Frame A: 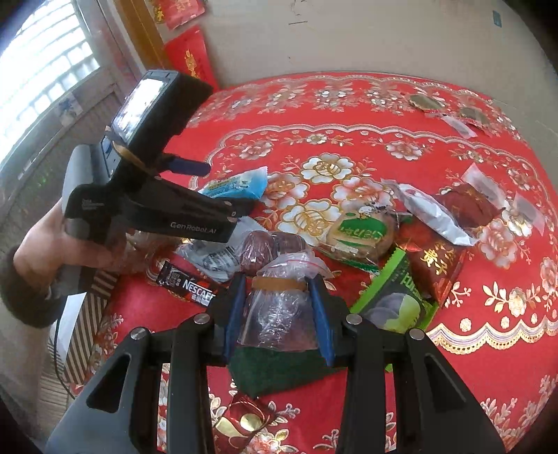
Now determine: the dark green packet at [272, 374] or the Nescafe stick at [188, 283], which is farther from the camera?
The Nescafe stick

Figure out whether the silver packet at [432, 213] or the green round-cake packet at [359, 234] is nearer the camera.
The silver packet

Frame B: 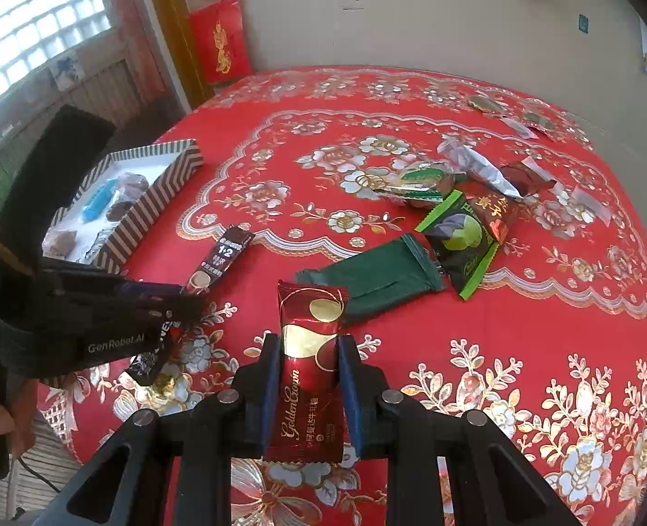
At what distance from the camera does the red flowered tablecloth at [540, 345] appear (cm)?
15.1 centimetres

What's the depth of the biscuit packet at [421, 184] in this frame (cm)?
20.6 centimetres

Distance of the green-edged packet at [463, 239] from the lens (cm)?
17.1 centimetres

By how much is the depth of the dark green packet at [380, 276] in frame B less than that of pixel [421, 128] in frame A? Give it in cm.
4.9 centimetres

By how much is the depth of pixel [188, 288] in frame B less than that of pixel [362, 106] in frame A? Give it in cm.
11.2 centimetres

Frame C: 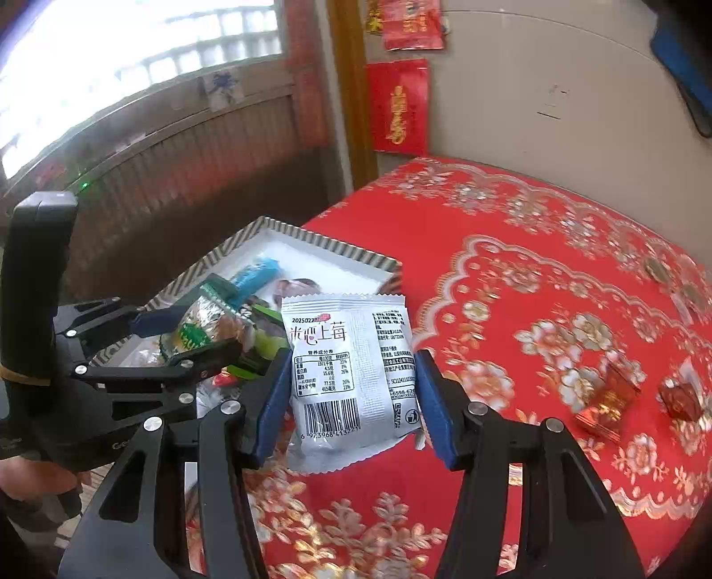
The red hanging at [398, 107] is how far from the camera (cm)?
57.5 centimetres

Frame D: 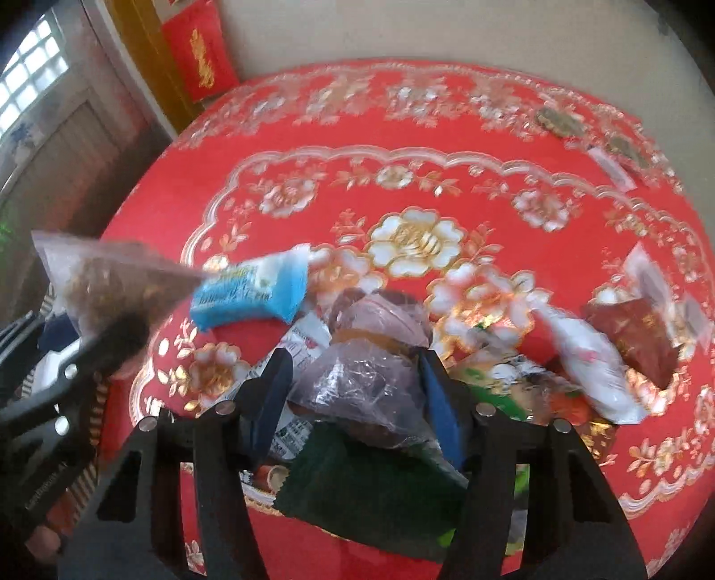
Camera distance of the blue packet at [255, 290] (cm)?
14.5 centimetres

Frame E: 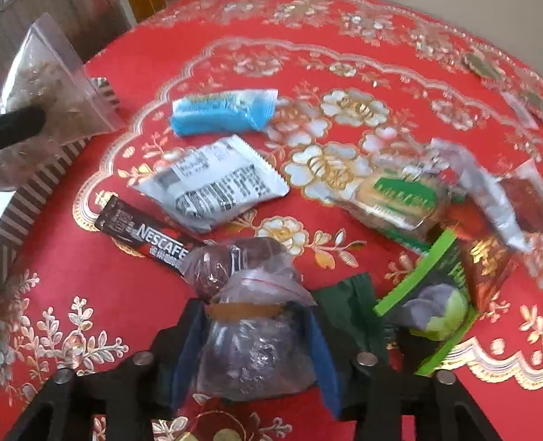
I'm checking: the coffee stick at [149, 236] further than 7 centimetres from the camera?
Yes

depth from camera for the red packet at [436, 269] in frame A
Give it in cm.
11.7 centimetres

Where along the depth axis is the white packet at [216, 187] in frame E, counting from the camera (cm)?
15.9 centimetres

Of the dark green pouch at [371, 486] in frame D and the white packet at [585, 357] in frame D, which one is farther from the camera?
The dark green pouch

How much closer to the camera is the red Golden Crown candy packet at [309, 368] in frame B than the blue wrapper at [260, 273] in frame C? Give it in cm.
19.5 centimetres

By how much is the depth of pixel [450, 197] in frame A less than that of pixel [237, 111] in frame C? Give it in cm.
27.8 centimetres

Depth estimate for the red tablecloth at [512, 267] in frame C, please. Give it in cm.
29.1 centimetres

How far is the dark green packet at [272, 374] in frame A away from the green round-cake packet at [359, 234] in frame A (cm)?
11.5 centimetres

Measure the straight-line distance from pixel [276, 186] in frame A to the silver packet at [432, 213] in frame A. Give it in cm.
16.4 centimetres

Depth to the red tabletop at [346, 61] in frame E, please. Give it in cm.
25.5 centimetres

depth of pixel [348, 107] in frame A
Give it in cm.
31.0 centimetres

